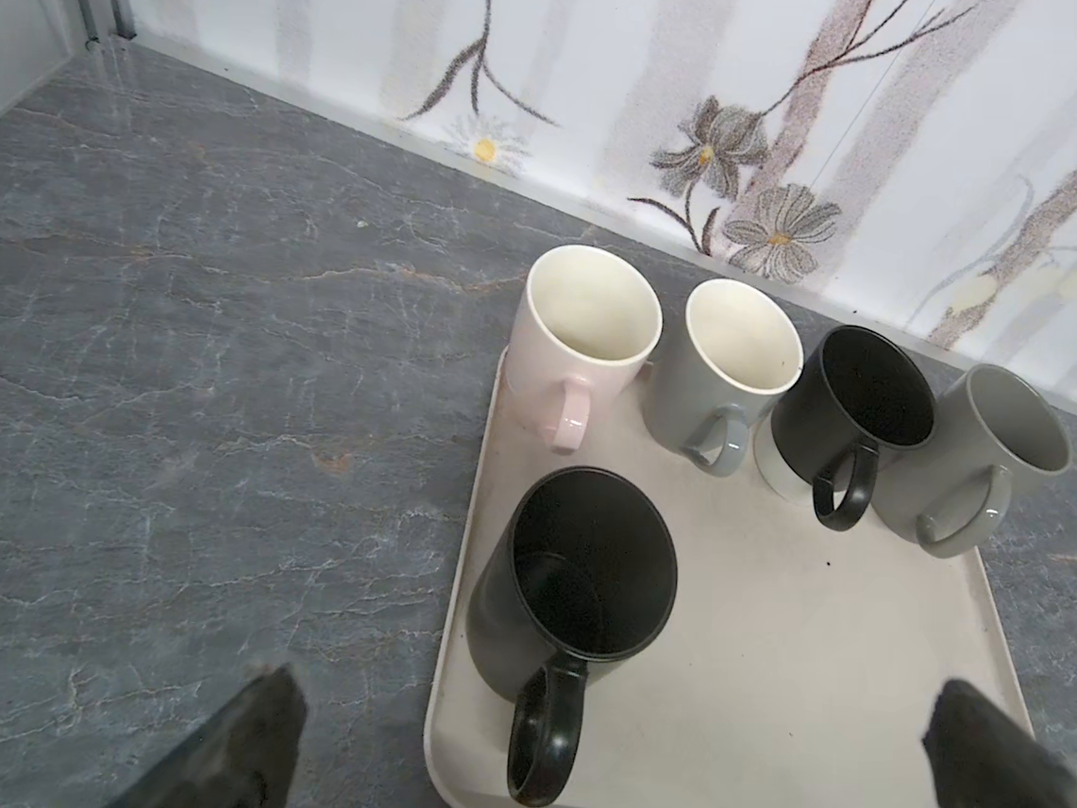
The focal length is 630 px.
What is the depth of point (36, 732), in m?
0.253
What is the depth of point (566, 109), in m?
0.534
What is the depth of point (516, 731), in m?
0.275
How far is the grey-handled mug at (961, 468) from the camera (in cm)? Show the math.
Actual span ≈ 13.1 cm
Opposite edges: (893, 529), (1041, 398)
Span in pixels = √((1041 - 893)² + (529 - 398)²) = 198 px
Distance from the camera = focal length × actual span / span in pixels = 630 × 13.1 / 198 = 41.7 cm
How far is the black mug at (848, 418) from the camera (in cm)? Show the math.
Actual span ≈ 10.7 cm
Opposite edges: (798, 478), (905, 353)
Span in pixels = √((905 - 798)² + (478 - 353)²) = 165 px
Distance from the camera = focal length × actual span / span in pixels = 630 × 10.7 / 165 = 40.9 cm
